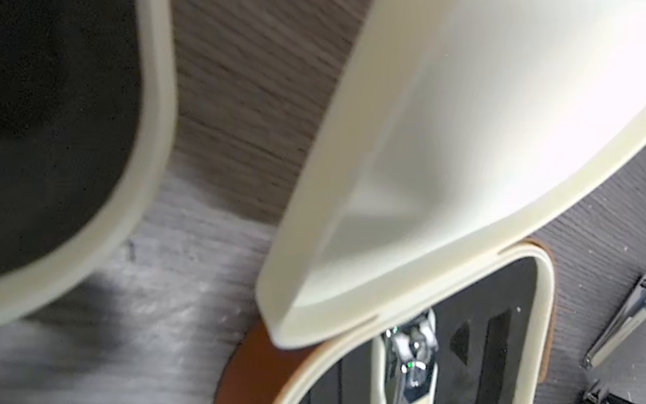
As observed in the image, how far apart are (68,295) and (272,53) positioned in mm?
54

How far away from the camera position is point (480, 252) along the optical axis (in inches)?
4.87

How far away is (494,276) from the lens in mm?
145

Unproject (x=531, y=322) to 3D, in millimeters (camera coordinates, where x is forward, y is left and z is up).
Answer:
(170, -68, -35)

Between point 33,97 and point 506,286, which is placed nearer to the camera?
point 33,97

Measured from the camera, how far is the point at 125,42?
0.241ft

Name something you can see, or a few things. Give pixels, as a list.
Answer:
- raised cream lid [579, 25]

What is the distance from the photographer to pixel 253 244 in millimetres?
118

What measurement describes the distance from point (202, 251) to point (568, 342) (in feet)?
0.628

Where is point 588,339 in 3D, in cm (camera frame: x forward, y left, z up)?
(25.2, -12.8, -6.0)

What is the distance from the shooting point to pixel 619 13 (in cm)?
8.0

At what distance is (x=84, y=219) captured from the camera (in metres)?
0.079

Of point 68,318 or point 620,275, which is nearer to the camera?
point 68,318

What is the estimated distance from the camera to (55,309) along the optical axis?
0.099m

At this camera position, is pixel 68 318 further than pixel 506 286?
No

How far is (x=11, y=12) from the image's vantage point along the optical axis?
0.070 m

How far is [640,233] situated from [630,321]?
1.79 inches
